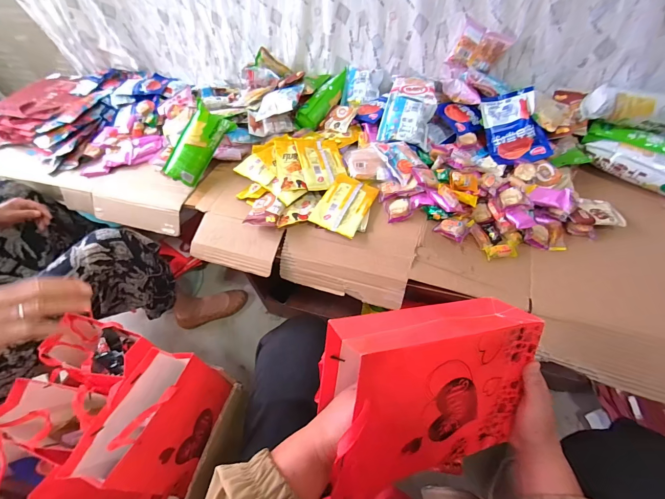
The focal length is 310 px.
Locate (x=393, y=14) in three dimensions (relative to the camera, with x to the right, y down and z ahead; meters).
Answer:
(0.149, -0.575, 0.762)

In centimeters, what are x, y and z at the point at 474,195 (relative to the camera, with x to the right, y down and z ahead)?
(28.8, -10.9, 63.2)

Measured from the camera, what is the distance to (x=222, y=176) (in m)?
0.838

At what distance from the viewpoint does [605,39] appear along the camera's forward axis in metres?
0.658

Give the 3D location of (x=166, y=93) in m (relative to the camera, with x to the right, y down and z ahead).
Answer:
(-0.567, -0.532, 1.066)

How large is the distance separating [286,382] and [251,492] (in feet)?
0.716

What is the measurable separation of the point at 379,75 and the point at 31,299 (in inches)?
34.72

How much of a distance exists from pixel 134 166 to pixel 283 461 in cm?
90.7

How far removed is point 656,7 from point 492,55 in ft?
0.930

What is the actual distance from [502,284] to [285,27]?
2.842ft

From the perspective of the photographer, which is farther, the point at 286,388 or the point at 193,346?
the point at 193,346

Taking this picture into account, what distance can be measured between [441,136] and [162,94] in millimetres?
937

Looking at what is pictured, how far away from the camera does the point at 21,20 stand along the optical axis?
1.237 m

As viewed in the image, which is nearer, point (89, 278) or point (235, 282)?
point (89, 278)

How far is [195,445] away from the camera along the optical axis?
544 mm

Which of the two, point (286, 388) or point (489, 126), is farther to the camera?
point (489, 126)

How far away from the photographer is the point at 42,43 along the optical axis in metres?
1.296

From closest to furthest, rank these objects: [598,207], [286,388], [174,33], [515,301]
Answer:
1. [286,388]
2. [515,301]
3. [598,207]
4. [174,33]

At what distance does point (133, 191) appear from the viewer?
2.830 feet

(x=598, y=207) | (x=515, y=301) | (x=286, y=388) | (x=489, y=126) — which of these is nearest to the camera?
(x=286, y=388)

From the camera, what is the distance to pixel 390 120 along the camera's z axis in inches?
29.62

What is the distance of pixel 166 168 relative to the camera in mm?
775

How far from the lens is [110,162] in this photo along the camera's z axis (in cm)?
91.5
